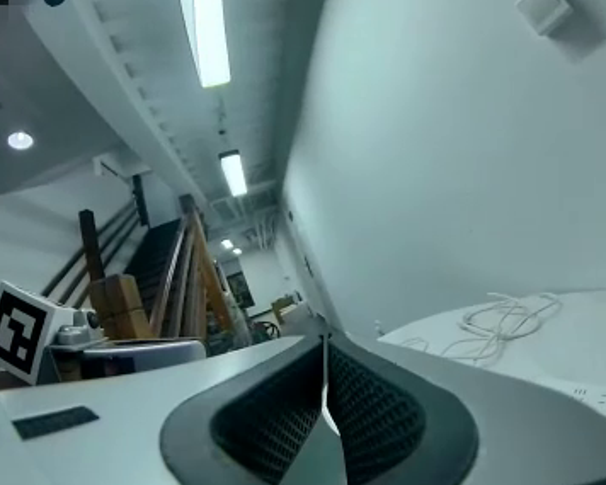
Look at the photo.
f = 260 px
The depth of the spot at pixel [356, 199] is 147 centimeters.
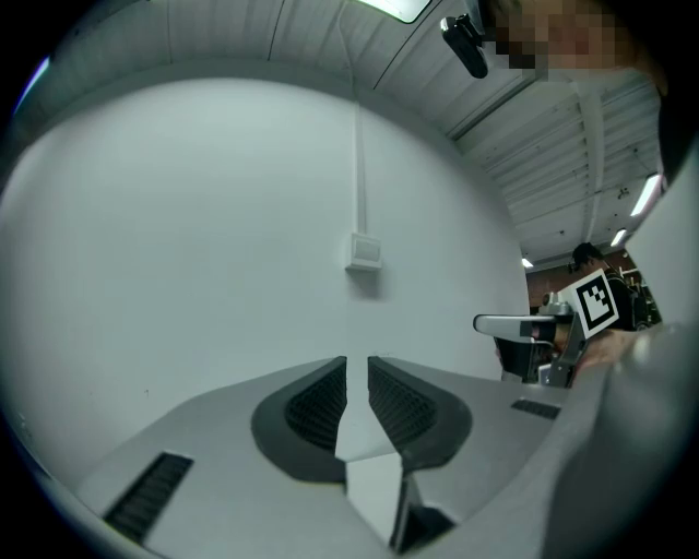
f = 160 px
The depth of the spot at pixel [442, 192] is 70 centimeters.
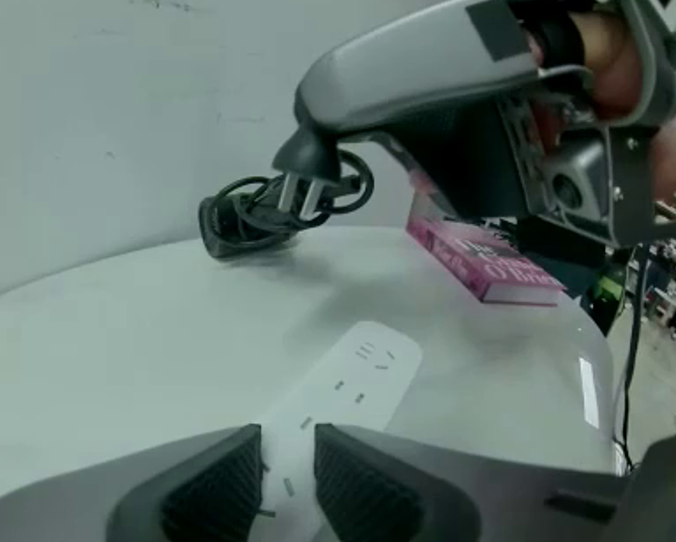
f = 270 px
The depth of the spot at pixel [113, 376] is 13 centimeters.
